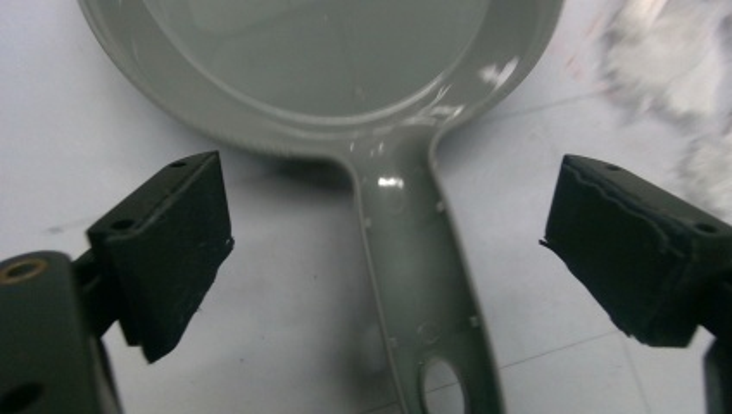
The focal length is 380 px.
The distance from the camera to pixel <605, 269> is 7.5 centimetres.
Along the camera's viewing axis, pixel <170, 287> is 7.0 centimetres out.
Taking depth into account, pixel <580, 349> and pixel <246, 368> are 11.9 centimetres apart.
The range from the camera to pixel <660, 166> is 14.7 centimetres.
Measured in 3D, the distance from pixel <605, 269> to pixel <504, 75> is 8.3 centimetres.
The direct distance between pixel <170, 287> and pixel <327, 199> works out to 7.6 centimetres.
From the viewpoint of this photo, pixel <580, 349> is 13.4 centimetres away.
